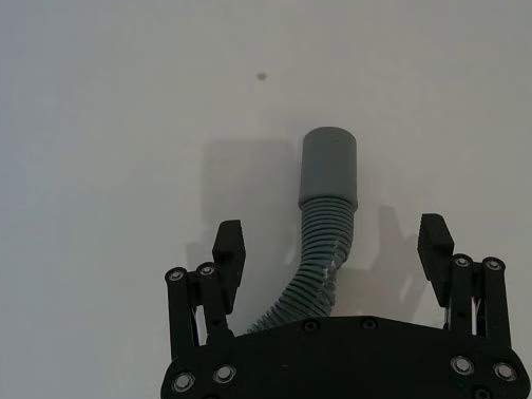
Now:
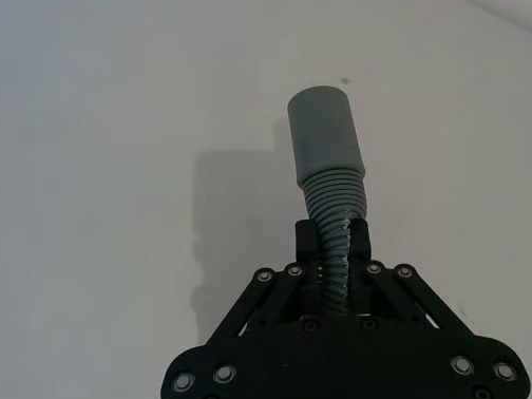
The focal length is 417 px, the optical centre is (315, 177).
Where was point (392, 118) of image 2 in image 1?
[318, 104]
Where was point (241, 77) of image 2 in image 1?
[142, 109]
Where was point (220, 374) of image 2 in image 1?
on the gripper
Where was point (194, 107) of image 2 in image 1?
[98, 158]
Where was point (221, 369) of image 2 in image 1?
on the gripper
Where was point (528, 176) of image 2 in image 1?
[477, 124]
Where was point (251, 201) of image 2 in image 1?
[184, 244]
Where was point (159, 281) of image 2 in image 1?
[103, 367]
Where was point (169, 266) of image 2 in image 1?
[110, 347]
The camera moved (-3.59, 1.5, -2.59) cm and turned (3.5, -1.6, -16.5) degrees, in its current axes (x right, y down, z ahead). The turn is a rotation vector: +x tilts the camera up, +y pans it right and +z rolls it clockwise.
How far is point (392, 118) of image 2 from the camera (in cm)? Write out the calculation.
In image 1: (318, 104)
Lens distortion: small
Corrected for the turn = (318, 104) rotated by (-3.5, 1.6, 16.5) degrees = (346, 135)
Disparity in x = 346 - 392 = -46 px
Pixels from centre = 346 - 315 = 31 px
Depth = (focal length * move right - pixels from centre * move ahead) / disparity = (417 * (-3.59) - 31 * (-2.59)) / (-46) = (-1497.03 - (-80.29)) / (-46) = -1416.74 / (-46) = 30.8 cm
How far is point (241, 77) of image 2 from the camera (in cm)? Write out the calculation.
In image 1: (142, 109)
Lens distortion: small
Corrected for the turn = (142, 109) rotated by (-3.5, 1.6, 16.5) degrees = (179, 92)
Disparity in x = 179 - 241 = -62 px
Pixels from centre = 179 - 315 = -136 px
Depth = (focal length * move right - pixels from centre * move ahead) / disparity = (417 * (-3.59) - (-136) * (-2.59)) / (-62) = (-1497.03 - 352.24) / (-62) = -1849.27 / (-62) = 29.8 cm
